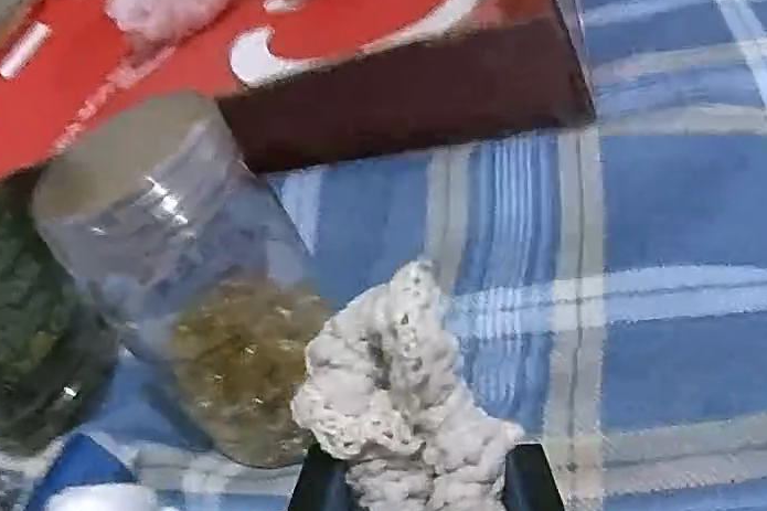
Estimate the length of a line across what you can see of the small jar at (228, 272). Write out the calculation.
True size ≈ 4.1 cm
Edges: (124, 341), (294, 229)
Apparent size = √((294 - 124)² + (341 - 229)²) = 204 px
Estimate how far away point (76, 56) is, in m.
0.40
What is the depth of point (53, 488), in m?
0.15
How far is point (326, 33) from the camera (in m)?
0.31
